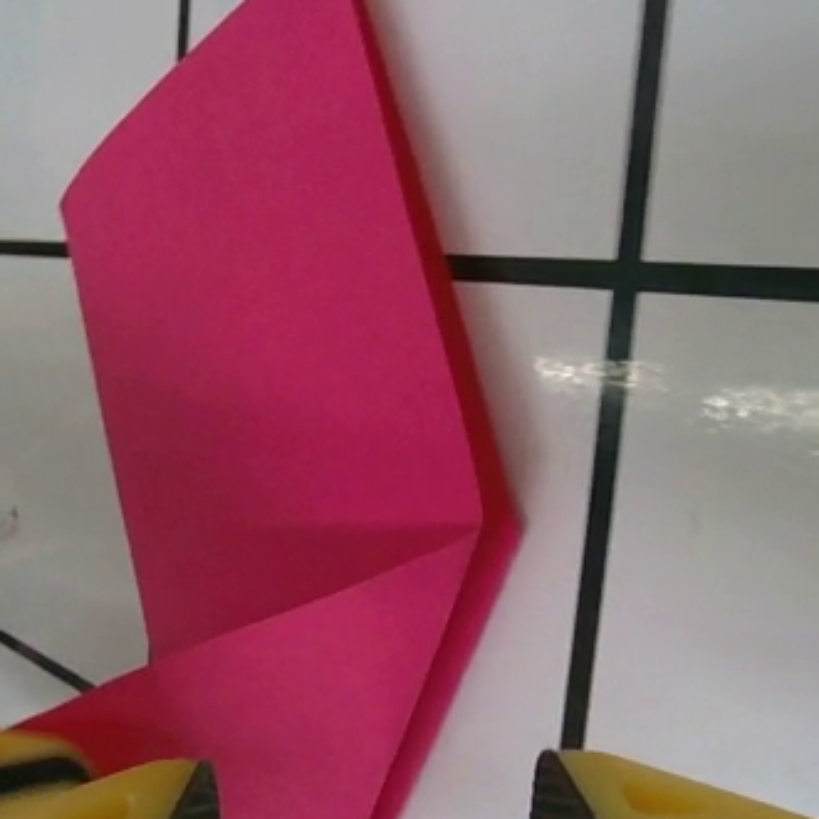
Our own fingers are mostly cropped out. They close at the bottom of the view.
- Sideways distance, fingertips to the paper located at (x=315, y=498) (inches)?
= 0.4 to the left
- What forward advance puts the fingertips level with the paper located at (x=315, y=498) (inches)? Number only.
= 3.1
